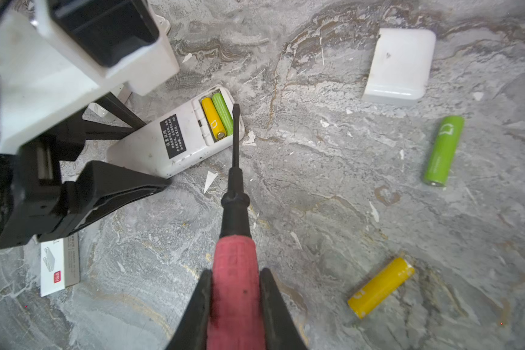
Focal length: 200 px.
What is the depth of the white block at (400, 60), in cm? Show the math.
True size ≈ 5.3 cm
Edges: (391, 104), (407, 29)
Apparent size = √((407 − 391)² + (104 − 29)²) = 77 px
Depth = focal length × true size / apparent size = 200 × 5.3 / 77 = 13.8 cm
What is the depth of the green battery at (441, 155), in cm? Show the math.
True size ≈ 4.4 cm
Edges: (433, 185), (454, 115)
Apparent size = √((454 − 433)² + (185 − 115)²) = 73 px
Depth = focal length × true size / apparent size = 200 × 4.4 / 73 = 12.1 cm
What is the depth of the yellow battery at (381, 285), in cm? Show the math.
True size ≈ 4.1 cm
Edges: (353, 311), (407, 263)
Apparent size = √((407 − 353)² + (311 − 263)²) = 72 px
Depth = focal length × true size / apparent size = 200 × 4.1 / 72 = 11.4 cm
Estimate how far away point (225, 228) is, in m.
0.09
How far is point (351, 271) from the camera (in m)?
0.13
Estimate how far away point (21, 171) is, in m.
0.09
